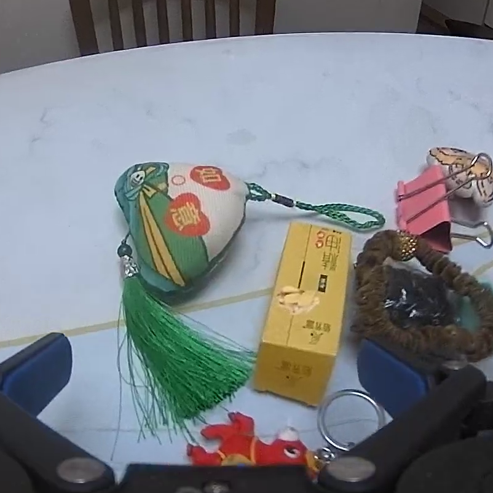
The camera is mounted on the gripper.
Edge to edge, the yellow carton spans 3 cm.
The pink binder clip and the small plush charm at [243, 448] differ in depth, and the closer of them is the small plush charm.
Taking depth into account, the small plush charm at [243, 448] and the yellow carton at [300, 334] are 5 cm apart.
